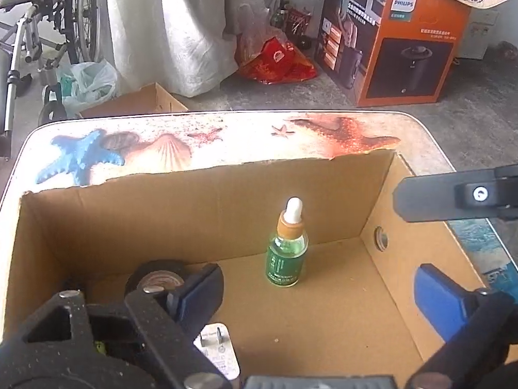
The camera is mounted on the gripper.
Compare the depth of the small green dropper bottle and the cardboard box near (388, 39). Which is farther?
the cardboard box
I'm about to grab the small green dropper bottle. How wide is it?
roughly 3.0 cm
